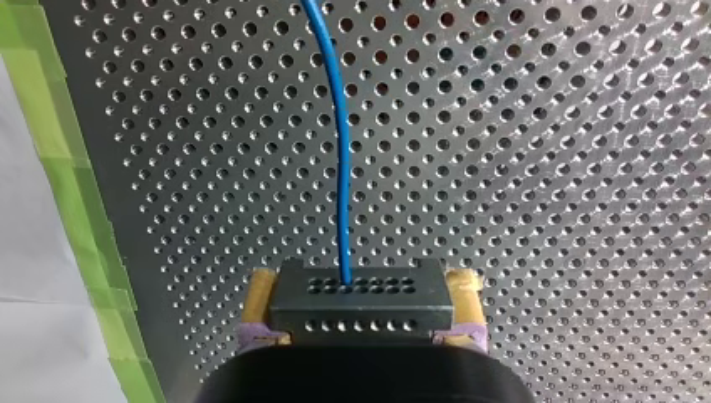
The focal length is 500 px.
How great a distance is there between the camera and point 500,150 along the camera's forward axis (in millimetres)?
342

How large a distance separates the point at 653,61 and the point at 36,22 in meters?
0.386

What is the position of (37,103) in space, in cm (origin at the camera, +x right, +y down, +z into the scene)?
(-22.6, -7.9, 35.8)

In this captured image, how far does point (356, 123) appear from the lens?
1.125ft

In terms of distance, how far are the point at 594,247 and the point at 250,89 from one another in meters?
0.272

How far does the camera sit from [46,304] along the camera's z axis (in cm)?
47.5

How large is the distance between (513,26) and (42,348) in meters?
0.523

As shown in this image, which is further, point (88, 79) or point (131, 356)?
point (131, 356)

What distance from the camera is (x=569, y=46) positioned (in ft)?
0.991

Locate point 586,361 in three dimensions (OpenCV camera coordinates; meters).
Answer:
(0.198, 0.127, 0.441)

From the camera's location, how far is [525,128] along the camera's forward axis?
0.333 meters

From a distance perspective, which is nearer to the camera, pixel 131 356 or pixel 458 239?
pixel 458 239

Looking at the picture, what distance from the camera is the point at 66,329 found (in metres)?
0.490

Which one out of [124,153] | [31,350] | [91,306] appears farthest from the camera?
[31,350]

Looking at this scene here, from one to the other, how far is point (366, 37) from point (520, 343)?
286 mm

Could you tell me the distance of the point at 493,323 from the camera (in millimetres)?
427

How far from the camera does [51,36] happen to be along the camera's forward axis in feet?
1.082
